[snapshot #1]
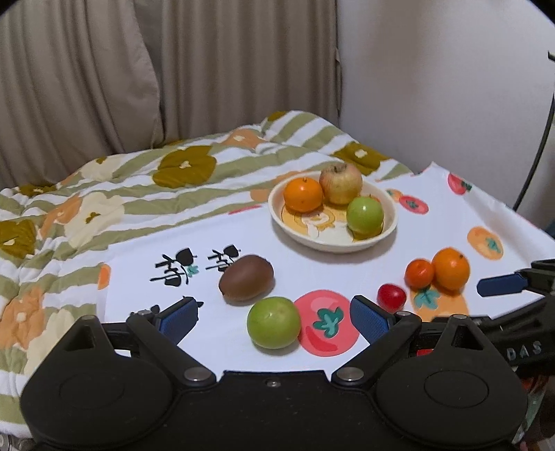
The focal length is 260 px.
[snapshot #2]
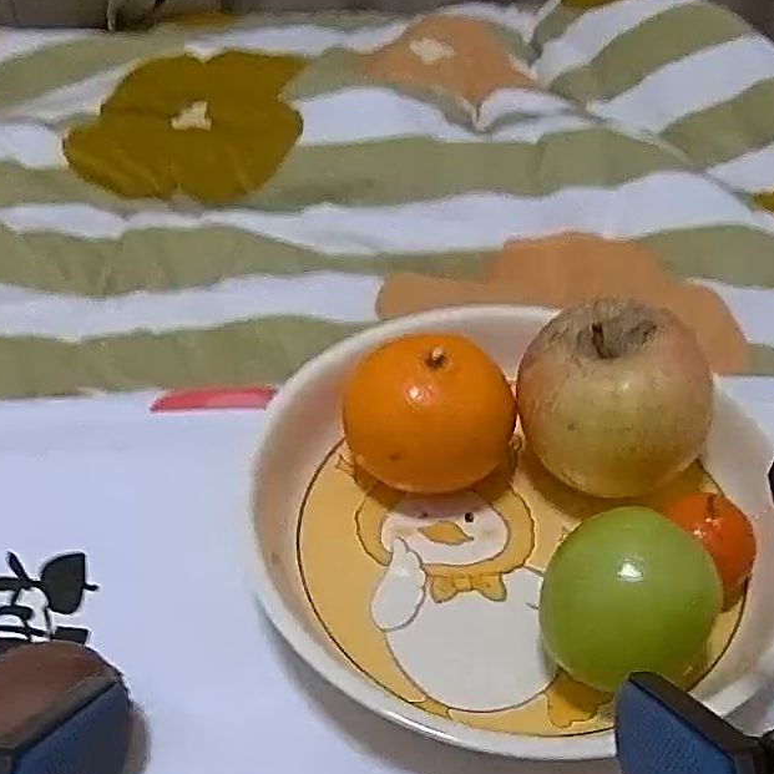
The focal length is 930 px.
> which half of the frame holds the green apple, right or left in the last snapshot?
right
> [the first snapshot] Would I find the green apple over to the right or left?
right
